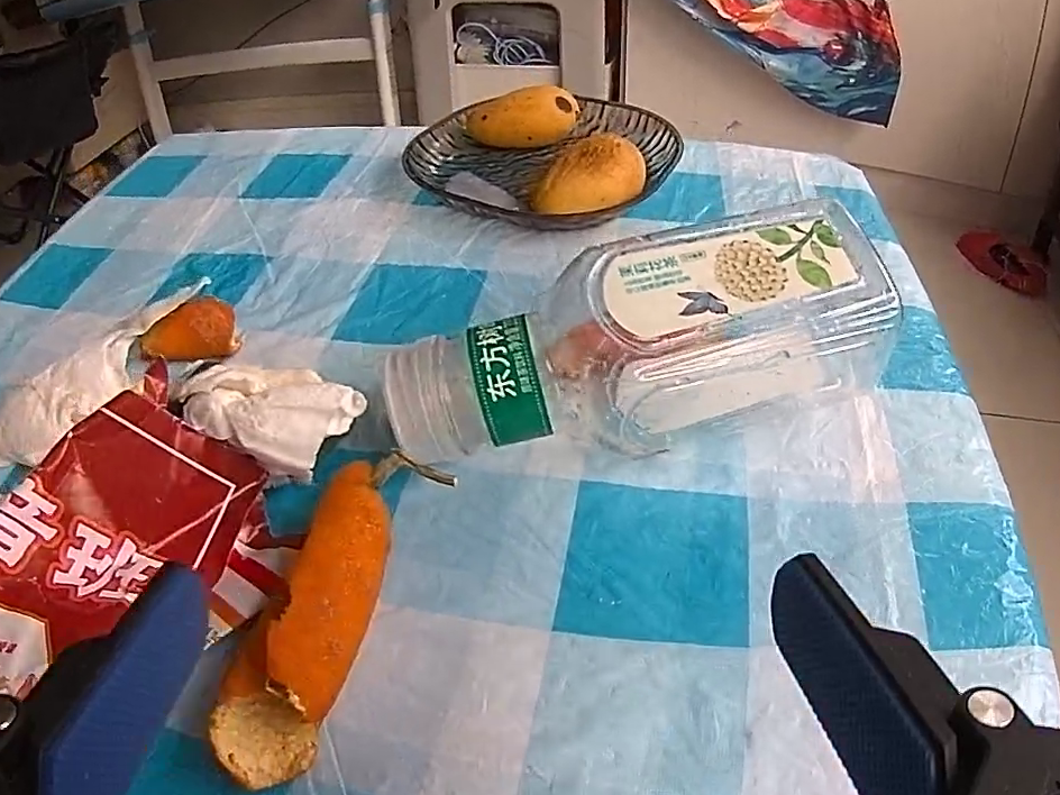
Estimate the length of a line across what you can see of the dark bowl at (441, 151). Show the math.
Real size: about 14.8 cm
Edges: (416, 183), (682, 148)
Size in the image = sqrt((682 - 416)^2 + (183 - 148)^2) = 268 px
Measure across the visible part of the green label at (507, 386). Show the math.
Real size: about 3.7 cm
Edges: (492, 322), (521, 440)
Size in the image = sqrt((521 - 492)^2 + (440 - 322)^2) = 122 px
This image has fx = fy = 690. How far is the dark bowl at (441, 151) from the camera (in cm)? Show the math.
Depth = focal length * real size / size in the image = 690 * 14.8 / 268 = 38.1 cm
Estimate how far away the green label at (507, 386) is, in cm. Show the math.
Depth = focal length * real size / size in the image = 690 * 3.7 / 122 = 20.9 cm
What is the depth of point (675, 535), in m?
0.202
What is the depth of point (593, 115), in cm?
40.5
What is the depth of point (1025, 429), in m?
0.776
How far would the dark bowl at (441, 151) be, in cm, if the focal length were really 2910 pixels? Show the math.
Depth = focal length * real size / size in the image = 2910 * 14.8 / 268 = 160.7 cm
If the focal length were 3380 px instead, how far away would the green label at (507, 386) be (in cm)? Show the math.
Depth = focal length * real size / size in the image = 3380 * 3.7 / 122 = 102.5 cm
